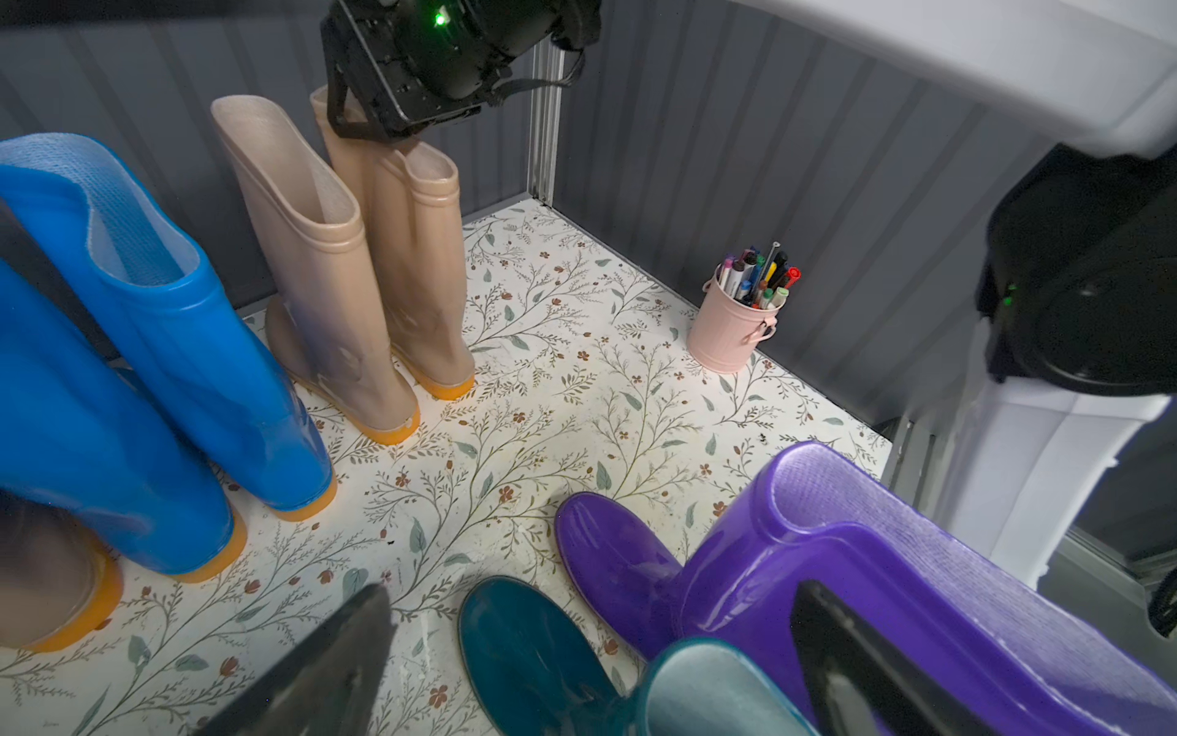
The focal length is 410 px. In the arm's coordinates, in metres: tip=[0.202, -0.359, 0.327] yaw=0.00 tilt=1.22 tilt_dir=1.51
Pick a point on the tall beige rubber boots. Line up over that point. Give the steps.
Tall beige rubber boots: pixel (324, 286)
Spot straight below the gripper: (527, 712)
Offset right in the image ≈ -0.160 m
Offset up in the image ≈ 0.191 m
Image right, in the arm's axes = (cos(yaw), sin(yaw)) = (cos(0.00), sin(0.00)) = (1.000, 0.000)
Image up, in the arm's axes = (-sin(yaw), cos(yaw)) = (0.000, 1.000)
Move = offset right × image right + offset up × image up = -0.160 × (1.000, 0.000) + 0.191 × (0.000, 1.000) = (-0.160, 0.191) m
Goal = tip + move = (0.202, -0.359) + (-0.160, 0.191) = (0.042, -0.168) m
Distance to move = √((-0.160)² + 0.191²) = 0.249 m
Already lined up (within 0.02 m)? 0.249 ≥ 0.02, so no
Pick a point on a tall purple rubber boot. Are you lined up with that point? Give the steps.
Tall purple rubber boot: pixel (732, 573)
Spot straight below the gripper: (527, 712)
Offset right in the image ≈ 0.089 m
Offset up in the image ≈ 0.040 m
Image right, in the arm's axes = (cos(yaw), sin(yaw)) = (cos(0.00), sin(0.00)) = (1.000, 0.000)
Image up, in the arm's axes = (-sin(yaw), cos(yaw)) = (0.000, 1.000)
Move = offset right × image right + offset up × image up = 0.089 × (1.000, 0.000) + 0.040 × (0.000, 1.000) = (0.089, 0.040) m
Goal = tip + move = (0.202, -0.359) + (0.089, 0.040) = (0.291, -0.319) m
Distance to move = √(0.089² + 0.040²) = 0.098 m
Lined up (within 0.02 m)? 0.098 ≥ 0.02, so no
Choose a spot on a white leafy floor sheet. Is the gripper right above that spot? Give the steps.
White leafy floor sheet: pixel (572, 407)
Spot straight below the gripper: (527, 712)
Offset right in the image ≈ 0.031 m
Offset up in the image ≈ 0.283 m
Image right, in the arm's axes = (cos(yaw), sin(yaw)) = (cos(0.00), sin(0.00)) = (1.000, 0.000)
Image up, in the arm's axes = (-sin(yaw), cos(yaw)) = (0.000, 1.000)
Move = offset right × image right + offset up × image up = 0.031 × (1.000, 0.000) + 0.283 × (0.000, 1.000) = (0.031, 0.283) m
Goal = tip + move = (0.202, -0.359) + (0.031, 0.283) = (0.233, -0.076) m
Distance to move = √(0.031² + 0.283²) = 0.285 m
Lined up (within 0.02 m)? 0.285 ≥ 0.02, so no
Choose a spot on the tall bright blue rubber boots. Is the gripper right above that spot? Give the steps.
Tall bright blue rubber boots: pixel (191, 357)
Spot straight below the gripper: (527, 712)
Offset right in the image ≈ -0.198 m
Offset up in the image ≈ 0.124 m
Image right, in the arm's axes = (cos(yaw), sin(yaw)) = (cos(0.00), sin(0.00)) = (1.000, 0.000)
Image up, in the arm's axes = (-sin(yaw), cos(yaw)) = (0.000, 1.000)
Move = offset right × image right + offset up × image up = -0.198 × (1.000, 0.000) + 0.124 × (0.000, 1.000) = (-0.198, 0.124) m
Goal = tip + move = (0.202, -0.359) + (-0.198, 0.124) = (0.004, -0.235) m
Distance to move = √((-0.198)² + 0.124²) = 0.234 m
Lined up (within 0.02 m)? 0.234 ≥ 0.02, so no
